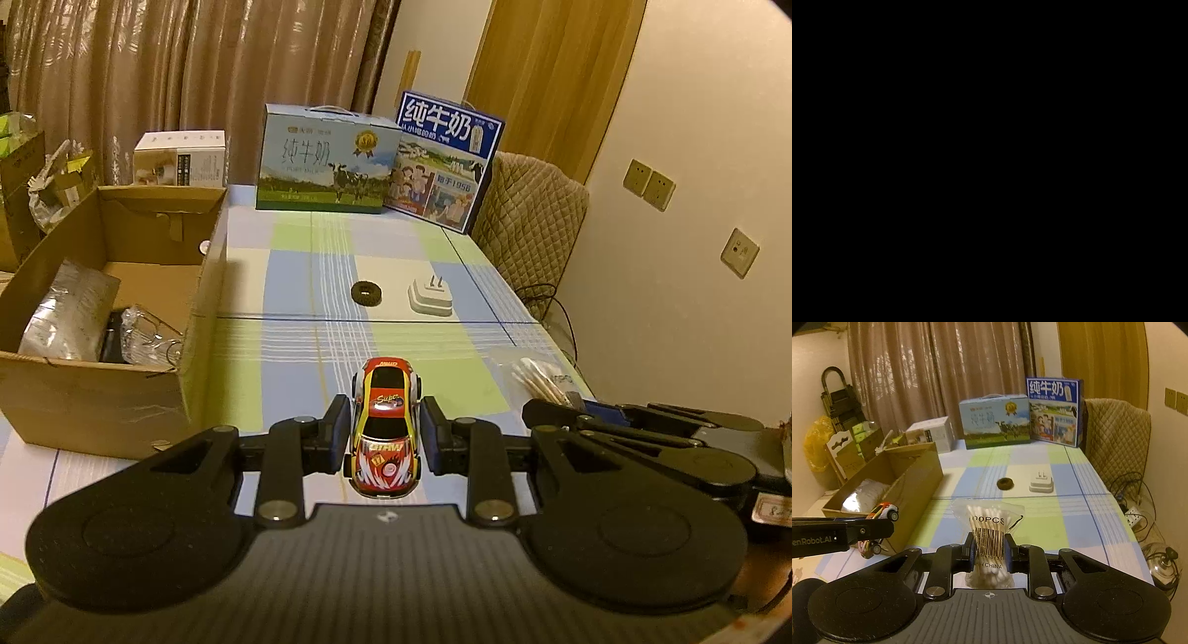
How far does the camera sit from the small white box at pixel (181, 159)? Answer: 22.1 in.
Check if the surface at (125, 173) is closer to camera than the white plug adapter at pixel (431, 298). Answer: No.
The surface at (498, 58) — depth? Answer: 27.9 in.
Report the depth value at the surface at (617, 402). Answer: 36.2 in.
Need depth of the surface at (469, 357) from the camera. Answer: 19.9 in.
How much farther away does the surface at (155, 356) sit than the surface at (666, 431)? Answer: 5.8 in.
